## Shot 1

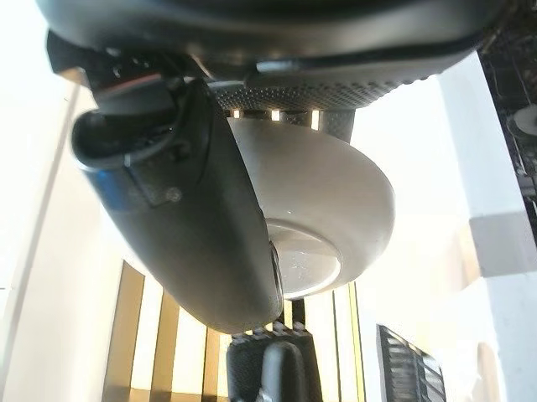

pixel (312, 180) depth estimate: 3.9 inches
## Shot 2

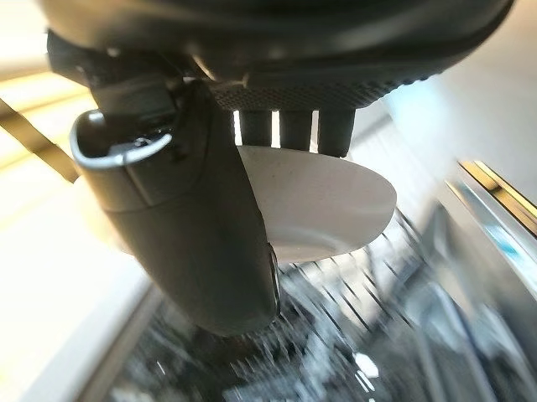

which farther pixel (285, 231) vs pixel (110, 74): Pixel (285, 231)
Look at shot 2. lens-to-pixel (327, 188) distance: 4.1 inches
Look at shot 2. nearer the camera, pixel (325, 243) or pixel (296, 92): Pixel (296, 92)
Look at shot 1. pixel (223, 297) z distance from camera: 3.2 inches
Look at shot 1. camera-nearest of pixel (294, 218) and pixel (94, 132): Pixel (94, 132)
